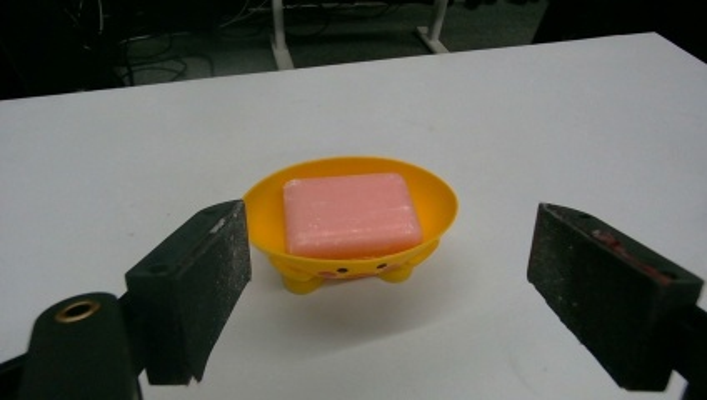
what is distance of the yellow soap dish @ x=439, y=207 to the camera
Somewhere near 8.9 inches.
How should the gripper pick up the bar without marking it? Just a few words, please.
Grip its sides gently
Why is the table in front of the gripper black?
The table isn't black; its top is white.
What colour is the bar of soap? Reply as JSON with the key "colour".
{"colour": "pink"}
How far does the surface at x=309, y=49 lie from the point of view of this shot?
69.4 inches from the camera.
